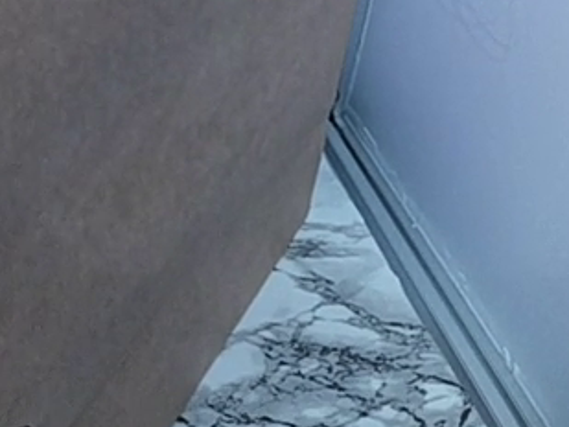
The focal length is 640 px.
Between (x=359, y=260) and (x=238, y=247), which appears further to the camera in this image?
(x=359, y=260)

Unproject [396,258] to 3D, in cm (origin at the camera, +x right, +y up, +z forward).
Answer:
(5.9, -2.4, 33.2)

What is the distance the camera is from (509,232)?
327 millimetres

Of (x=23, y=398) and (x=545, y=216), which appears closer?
(x=23, y=398)

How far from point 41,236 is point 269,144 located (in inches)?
4.83

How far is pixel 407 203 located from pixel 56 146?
360mm

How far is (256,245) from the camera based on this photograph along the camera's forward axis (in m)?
0.25

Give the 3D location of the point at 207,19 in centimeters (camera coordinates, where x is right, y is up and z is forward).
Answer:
(-1.7, 4.1, 13.0)

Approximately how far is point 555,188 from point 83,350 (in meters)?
0.24

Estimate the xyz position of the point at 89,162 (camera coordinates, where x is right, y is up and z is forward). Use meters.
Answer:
(-0.034, 0.008, 0.107)

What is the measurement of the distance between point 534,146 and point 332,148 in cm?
15.0

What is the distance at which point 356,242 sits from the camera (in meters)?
0.33

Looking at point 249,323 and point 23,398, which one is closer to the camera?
point 23,398

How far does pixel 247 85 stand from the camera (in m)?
0.17

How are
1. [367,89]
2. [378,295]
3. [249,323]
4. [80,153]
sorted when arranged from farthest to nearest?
[367,89] > [378,295] > [249,323] > [80,153]

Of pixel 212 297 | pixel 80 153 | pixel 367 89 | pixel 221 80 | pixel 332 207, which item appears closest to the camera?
pixel 80 153

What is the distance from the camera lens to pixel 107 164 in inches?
4.51

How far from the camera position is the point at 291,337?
10.55 inches

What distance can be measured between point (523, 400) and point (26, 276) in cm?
24.2

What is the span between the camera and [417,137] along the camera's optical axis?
1.388ft

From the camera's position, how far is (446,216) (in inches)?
15.32

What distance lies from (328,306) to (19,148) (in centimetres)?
21.4

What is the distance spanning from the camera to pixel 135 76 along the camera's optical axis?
0.11 metres
